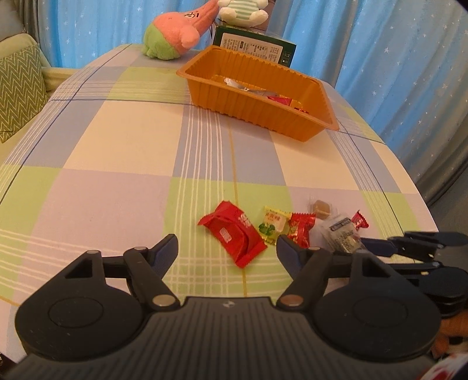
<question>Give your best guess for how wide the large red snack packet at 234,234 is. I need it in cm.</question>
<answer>Best guess: 3.4 centimetres.</answer>
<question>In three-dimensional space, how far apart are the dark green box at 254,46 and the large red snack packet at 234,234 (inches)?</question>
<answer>Estimated: 17.9 inches.</answer>
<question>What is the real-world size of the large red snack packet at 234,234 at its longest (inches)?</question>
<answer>That's around 2.3 inches.</answer>
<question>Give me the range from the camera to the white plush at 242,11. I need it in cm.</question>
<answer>39.6 centimetres or so.</answer>
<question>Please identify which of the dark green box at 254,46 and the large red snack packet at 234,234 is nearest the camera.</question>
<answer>The large red snack packet is closer to the camera.</answer>
